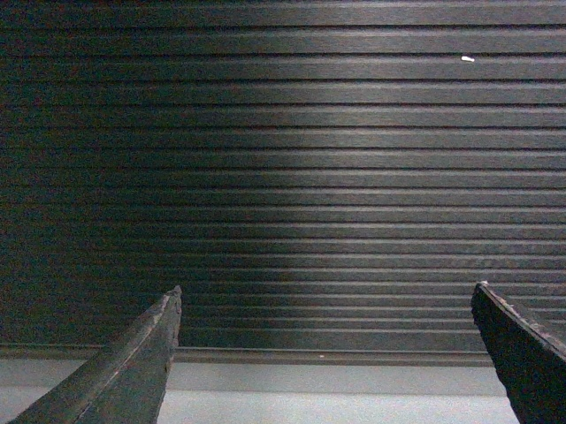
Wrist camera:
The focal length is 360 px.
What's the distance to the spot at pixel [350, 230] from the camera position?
43.1 centimeters
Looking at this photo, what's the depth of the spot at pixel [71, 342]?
49.8 centimeters
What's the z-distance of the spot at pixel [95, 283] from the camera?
47.7 centimeters
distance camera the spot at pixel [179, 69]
33.9 centimeters
